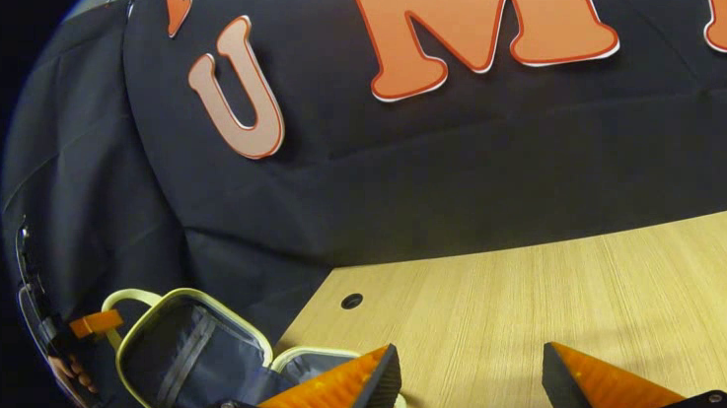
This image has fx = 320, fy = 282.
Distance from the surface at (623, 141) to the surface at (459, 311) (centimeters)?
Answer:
Going straight from the surface at (459, 311) to the surface at (623, 141) covers 41.2 cm.
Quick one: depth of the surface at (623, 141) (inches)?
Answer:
In this image, the depth of the surface at (623, 141) is roughly 13.3 in.
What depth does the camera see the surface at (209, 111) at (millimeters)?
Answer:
From where the picture was taken, the surface at (209, 111) is about 603 mm away.
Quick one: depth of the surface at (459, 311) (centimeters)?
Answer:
The surface at (459, 311) lies at roughly 48.6 cm from the camera.
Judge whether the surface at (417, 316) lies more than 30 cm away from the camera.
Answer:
yes
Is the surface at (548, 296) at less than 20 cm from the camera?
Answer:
no
